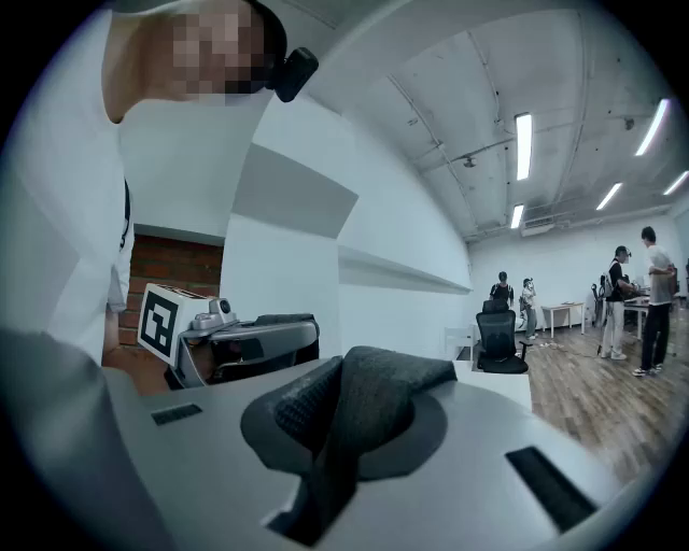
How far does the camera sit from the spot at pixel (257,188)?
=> 45 cm
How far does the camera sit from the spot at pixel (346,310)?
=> 93 cm
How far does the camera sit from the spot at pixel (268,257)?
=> 52 cm
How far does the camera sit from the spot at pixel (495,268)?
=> 469 cm
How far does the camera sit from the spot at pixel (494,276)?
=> 472 cm
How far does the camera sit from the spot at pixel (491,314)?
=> 181 cm
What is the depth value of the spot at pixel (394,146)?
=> 170 cm
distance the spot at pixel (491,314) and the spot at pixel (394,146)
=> 260 cm
